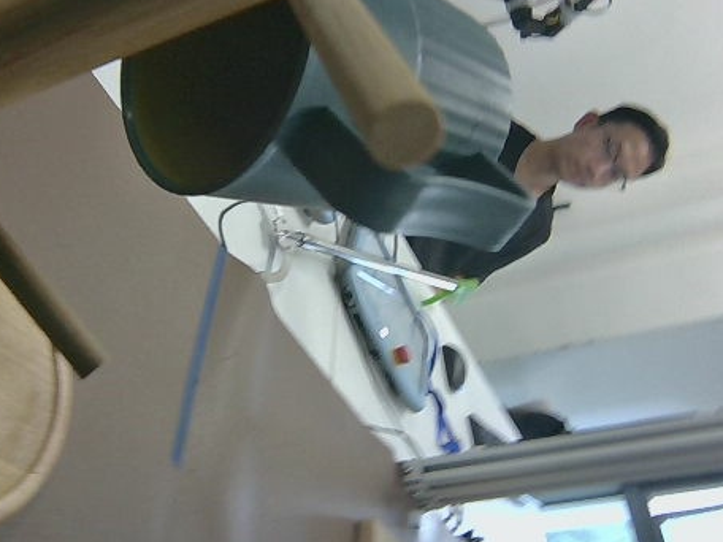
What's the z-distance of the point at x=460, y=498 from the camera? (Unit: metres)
~0.840 m
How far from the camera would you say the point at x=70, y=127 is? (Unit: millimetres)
~442 mm
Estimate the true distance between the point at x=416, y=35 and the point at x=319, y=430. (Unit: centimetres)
~50.9 cm
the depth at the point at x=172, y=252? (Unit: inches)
~20.1 in
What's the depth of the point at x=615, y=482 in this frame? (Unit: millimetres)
~762 mm
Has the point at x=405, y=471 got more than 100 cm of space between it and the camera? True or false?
false
